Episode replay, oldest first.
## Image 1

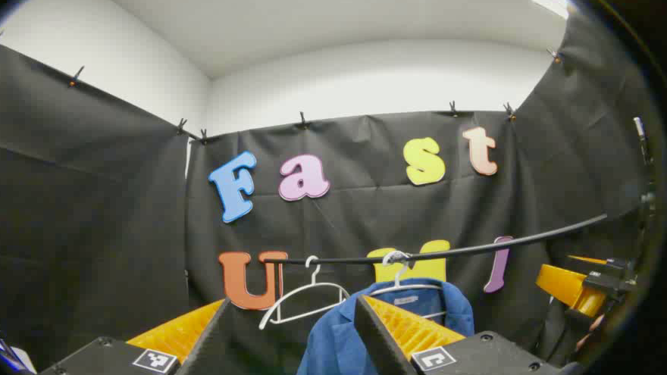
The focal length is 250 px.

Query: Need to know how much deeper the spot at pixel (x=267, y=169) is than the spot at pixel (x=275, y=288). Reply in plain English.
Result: 0.17 meters more distance.
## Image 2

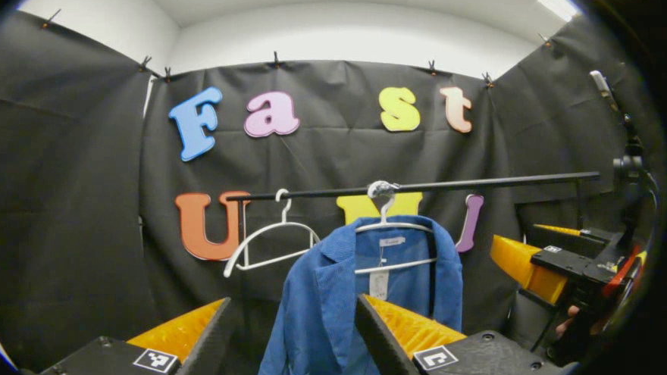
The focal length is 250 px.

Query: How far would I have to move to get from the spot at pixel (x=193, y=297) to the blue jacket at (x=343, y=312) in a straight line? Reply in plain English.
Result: Straight line: 0.76 meters.
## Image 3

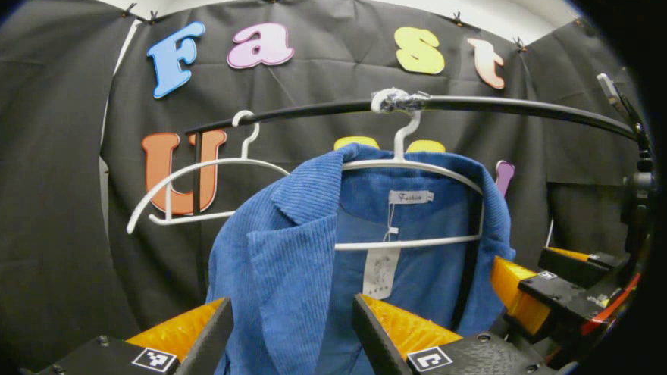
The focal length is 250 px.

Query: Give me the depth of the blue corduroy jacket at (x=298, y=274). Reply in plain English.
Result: Depth: 0.18 meters.
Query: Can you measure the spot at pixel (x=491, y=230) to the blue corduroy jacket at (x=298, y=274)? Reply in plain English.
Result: That's roughly 0.21 meters.
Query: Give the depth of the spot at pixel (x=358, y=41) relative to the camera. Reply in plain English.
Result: 0.66 meters or so.
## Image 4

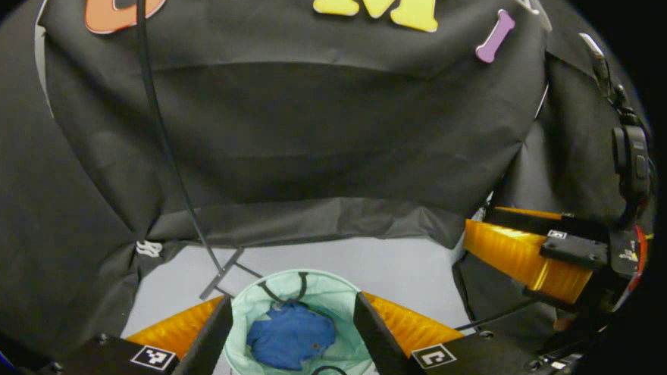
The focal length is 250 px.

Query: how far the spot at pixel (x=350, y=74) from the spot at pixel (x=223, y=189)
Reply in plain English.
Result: Estimated: 0.58 meters.
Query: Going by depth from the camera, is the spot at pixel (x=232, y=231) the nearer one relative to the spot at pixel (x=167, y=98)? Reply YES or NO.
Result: NO.
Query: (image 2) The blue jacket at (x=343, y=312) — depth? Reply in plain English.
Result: It's 0.35 meters away.
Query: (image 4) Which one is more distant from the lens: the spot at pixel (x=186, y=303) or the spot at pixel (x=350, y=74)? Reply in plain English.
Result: The spot at pixel (x=186, y=303) is the farther one.
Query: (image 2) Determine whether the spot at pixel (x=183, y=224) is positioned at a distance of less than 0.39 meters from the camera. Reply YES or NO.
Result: NO.
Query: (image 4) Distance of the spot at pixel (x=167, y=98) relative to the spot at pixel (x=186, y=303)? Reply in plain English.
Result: Straight line: 0.88 meters.
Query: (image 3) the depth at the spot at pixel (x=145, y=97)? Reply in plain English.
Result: It's 0.58 meters away.
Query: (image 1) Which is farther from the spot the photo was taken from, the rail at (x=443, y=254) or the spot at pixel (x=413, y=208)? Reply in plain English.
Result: The spot at pixel (x=413, y=208) is farther.
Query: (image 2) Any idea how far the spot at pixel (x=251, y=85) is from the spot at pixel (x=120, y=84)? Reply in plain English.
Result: It's about 0.57 meters.
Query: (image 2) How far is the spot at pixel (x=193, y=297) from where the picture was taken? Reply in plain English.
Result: It's about 0.77 meters away.
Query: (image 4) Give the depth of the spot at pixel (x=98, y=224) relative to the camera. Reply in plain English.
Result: Approximately 0.59 meters.
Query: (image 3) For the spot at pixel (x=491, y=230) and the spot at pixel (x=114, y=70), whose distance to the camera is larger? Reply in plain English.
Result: The spot at pixel (x=114, y=70).
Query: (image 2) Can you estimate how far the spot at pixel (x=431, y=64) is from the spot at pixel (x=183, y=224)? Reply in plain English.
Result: Close to 1.45 meters.
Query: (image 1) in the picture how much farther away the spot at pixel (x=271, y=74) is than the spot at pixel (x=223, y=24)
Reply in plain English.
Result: My estimate is 0.54 meters.
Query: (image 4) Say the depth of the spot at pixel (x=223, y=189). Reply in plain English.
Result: Roughly 0.76 meters.
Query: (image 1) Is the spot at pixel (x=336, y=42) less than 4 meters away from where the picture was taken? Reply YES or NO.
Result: YES.
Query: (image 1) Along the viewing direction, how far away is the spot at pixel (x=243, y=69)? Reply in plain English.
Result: Looks like 2.17 meters.
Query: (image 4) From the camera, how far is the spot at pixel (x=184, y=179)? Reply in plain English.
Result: It's 0.69 meters away.
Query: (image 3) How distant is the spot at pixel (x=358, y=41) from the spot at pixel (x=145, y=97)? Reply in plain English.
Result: Close to 0.74 meters.
